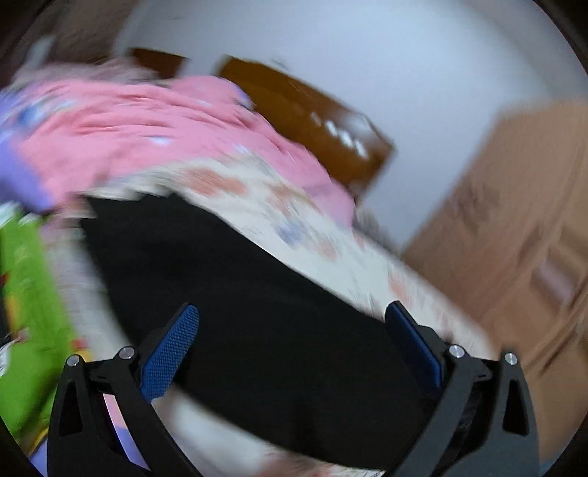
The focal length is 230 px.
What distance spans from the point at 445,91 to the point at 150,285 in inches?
89.60

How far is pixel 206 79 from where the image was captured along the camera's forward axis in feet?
4.131

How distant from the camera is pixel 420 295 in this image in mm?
547

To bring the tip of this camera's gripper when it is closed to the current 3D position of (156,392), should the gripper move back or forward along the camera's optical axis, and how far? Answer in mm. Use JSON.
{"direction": "back", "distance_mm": 72}

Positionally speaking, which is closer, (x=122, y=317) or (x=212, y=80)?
(x=122, y=317)

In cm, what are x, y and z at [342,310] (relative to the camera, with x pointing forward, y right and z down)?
(28.8, 6.8, 9.0)

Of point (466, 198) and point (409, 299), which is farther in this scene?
point (466, 198)

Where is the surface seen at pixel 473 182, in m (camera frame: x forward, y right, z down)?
(1.305, 1.415, -0.468)

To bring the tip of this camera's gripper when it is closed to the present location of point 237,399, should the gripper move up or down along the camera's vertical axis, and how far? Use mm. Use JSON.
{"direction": "down", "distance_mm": 79}

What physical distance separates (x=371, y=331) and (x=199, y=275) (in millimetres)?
235

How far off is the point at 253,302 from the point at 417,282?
58.3 cm

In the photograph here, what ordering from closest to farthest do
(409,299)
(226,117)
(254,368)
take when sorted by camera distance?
1. (254,368)
2. (409,299)
3. (226,117)

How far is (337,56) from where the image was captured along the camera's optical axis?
4.750 ft

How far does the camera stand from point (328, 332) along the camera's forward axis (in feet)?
0.791

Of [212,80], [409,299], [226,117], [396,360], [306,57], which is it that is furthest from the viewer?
[306,57]

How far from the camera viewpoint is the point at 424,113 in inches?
56.63

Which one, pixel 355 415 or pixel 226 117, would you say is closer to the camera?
pixel 355 415

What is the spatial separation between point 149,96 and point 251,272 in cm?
100.6

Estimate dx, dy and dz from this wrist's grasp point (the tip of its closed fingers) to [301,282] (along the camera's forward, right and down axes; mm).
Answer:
(150, 12, 14)

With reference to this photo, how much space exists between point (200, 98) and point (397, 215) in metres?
1.755

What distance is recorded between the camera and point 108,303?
0.426 ft

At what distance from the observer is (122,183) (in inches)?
8.43

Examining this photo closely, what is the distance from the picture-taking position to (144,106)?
610 mm

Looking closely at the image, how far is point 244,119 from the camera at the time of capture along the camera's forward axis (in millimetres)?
1181

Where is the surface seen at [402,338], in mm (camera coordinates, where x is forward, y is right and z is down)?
(87, 50, 43)

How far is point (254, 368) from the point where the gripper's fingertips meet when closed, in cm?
7.9

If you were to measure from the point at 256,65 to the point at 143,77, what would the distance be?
1.320 meters
